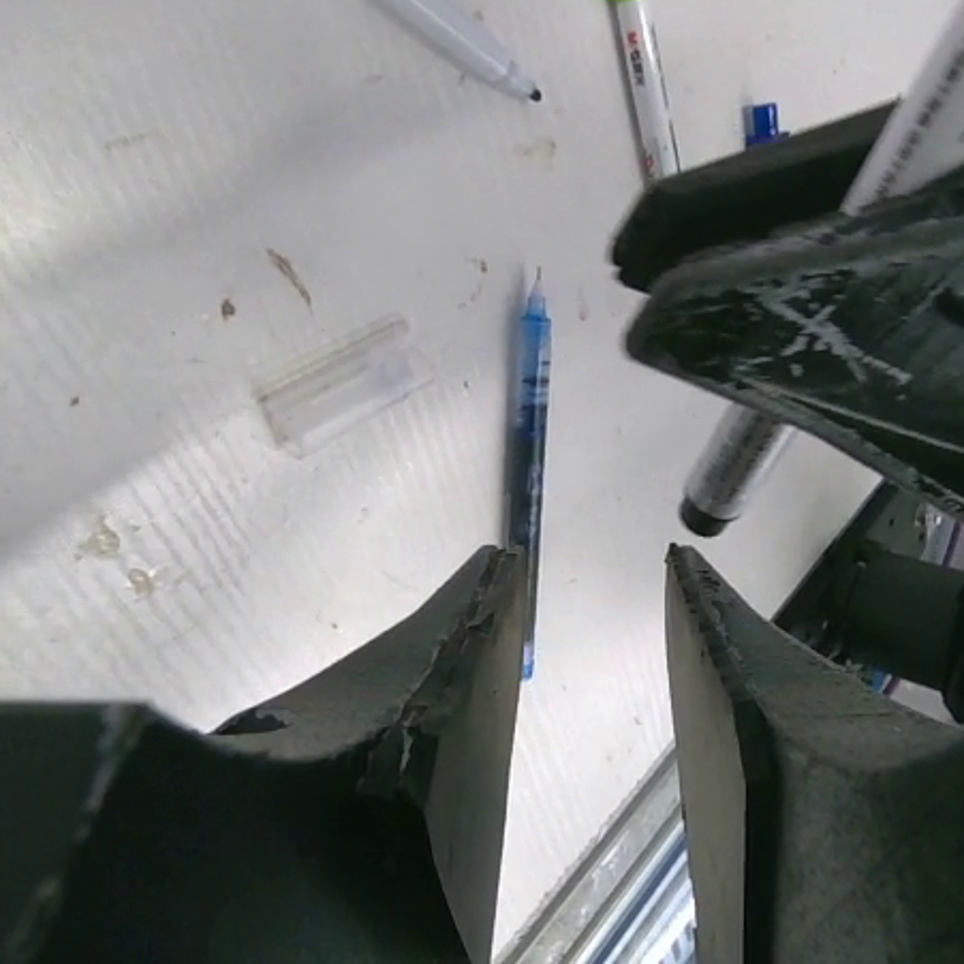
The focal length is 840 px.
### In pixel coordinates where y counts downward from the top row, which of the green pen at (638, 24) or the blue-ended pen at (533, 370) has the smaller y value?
the green pen

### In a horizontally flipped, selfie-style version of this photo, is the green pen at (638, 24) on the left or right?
left

